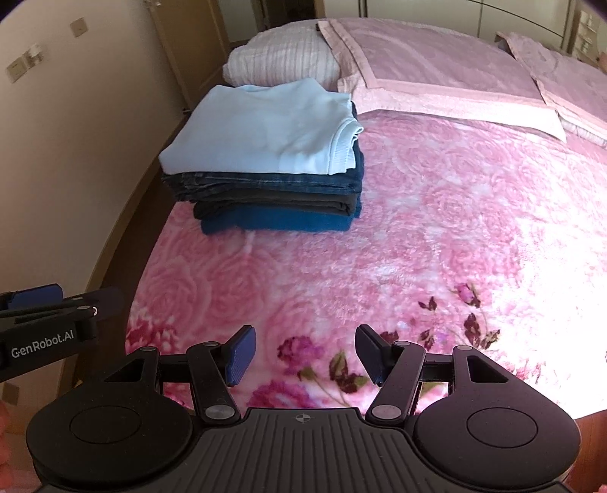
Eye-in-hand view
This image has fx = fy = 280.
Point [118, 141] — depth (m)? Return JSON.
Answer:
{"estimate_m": 1.185}
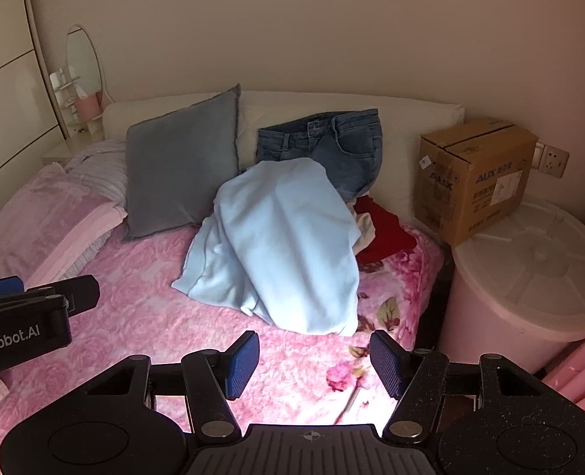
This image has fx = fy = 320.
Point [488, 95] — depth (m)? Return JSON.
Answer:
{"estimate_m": 0.664}
